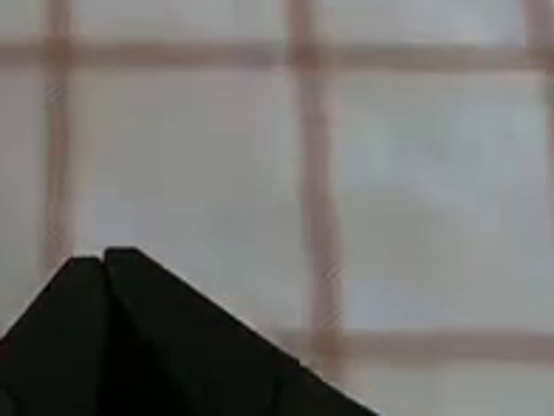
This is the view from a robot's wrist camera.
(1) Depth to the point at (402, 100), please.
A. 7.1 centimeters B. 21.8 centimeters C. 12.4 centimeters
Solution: B
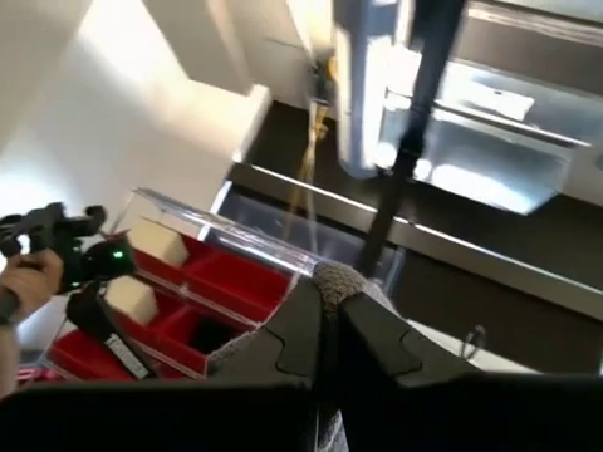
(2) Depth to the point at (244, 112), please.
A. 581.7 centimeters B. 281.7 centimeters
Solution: B
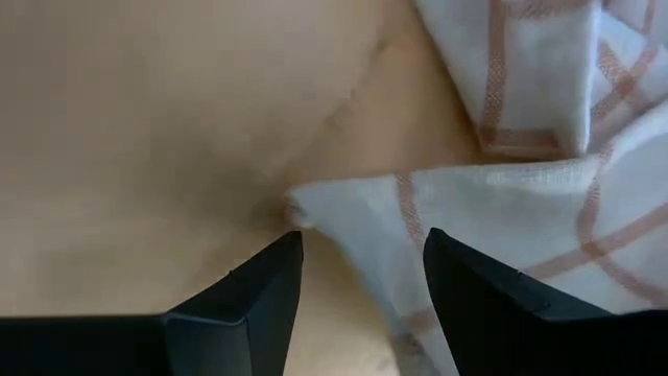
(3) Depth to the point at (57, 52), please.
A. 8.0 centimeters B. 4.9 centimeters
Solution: A
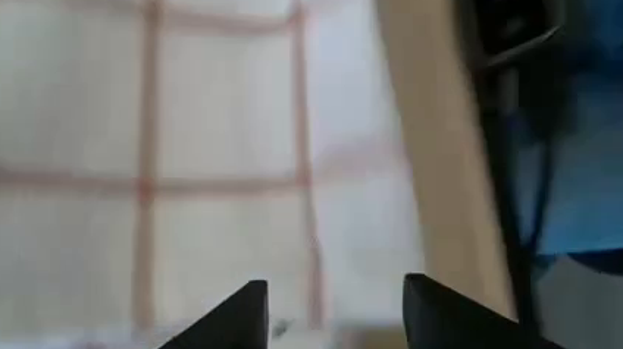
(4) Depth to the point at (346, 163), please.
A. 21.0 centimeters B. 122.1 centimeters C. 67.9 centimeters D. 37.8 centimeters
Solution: A
